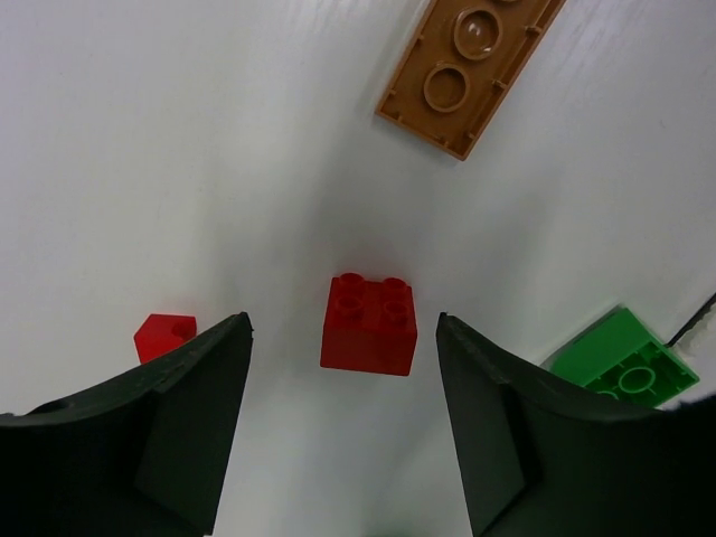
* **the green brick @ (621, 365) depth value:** 16.3 centimeters
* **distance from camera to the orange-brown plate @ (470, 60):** 12.5 centimeters
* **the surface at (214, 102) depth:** 14.1 centimeters
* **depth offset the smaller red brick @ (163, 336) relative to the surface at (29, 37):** 3.7 centimeters
